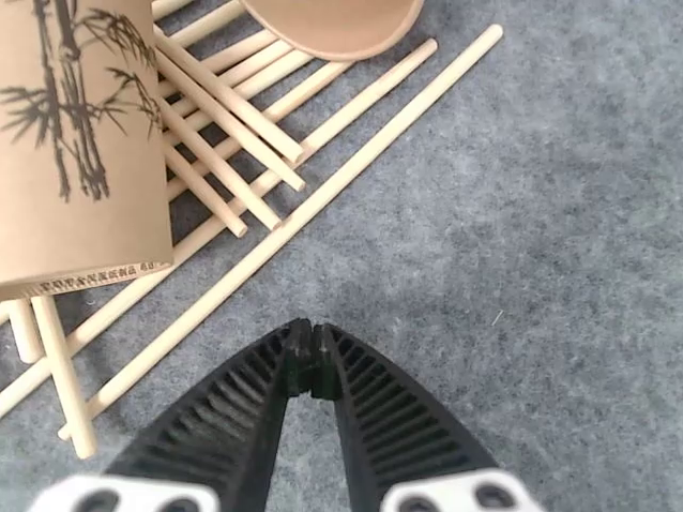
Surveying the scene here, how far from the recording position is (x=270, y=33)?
17.1 cm

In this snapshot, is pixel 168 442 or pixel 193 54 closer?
pixel 168 442

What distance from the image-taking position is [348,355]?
0.117m

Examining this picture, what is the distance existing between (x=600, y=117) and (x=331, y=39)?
92 mm

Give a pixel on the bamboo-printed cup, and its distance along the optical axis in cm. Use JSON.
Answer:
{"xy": [79, 149], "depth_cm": 10.4}

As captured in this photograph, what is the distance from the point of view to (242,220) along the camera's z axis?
0.161m

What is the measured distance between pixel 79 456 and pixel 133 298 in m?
0.048

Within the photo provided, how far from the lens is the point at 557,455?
0.142 metres

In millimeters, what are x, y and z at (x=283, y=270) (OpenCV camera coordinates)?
(-19, 5, 157)

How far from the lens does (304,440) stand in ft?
0.482

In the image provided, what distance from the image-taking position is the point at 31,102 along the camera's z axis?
0.098 m

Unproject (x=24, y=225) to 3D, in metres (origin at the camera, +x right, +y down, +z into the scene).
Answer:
(-0.064, -0.006, 0.098)

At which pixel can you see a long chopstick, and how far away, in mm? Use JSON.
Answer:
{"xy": [310, 204], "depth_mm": 158}

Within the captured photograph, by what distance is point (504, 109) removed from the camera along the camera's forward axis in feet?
0.536

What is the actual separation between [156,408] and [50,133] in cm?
8.9

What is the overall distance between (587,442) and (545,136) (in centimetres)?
9.5

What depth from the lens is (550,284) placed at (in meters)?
0.152

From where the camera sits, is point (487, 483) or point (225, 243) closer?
point (487, 483)

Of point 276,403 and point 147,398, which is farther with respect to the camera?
point 147,398
